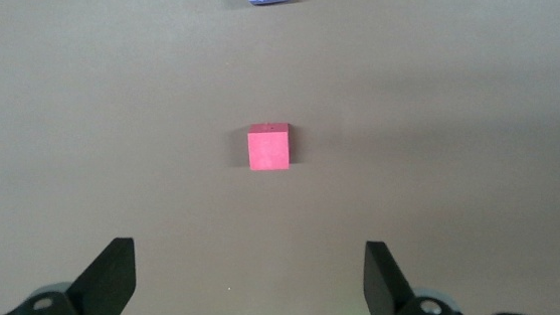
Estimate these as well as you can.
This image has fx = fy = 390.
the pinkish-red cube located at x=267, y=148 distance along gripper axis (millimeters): 429
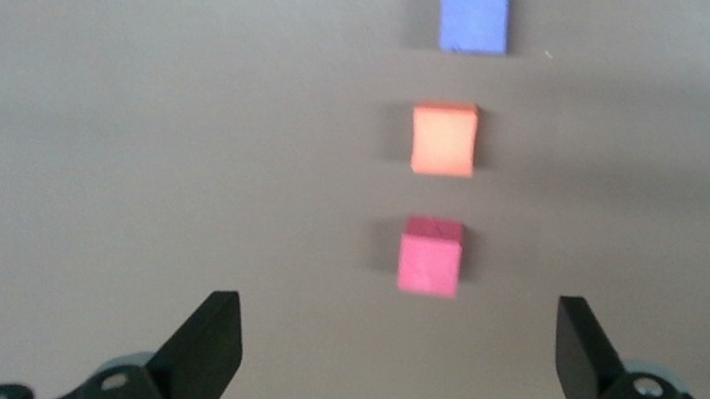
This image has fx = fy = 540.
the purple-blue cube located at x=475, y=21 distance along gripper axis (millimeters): 352
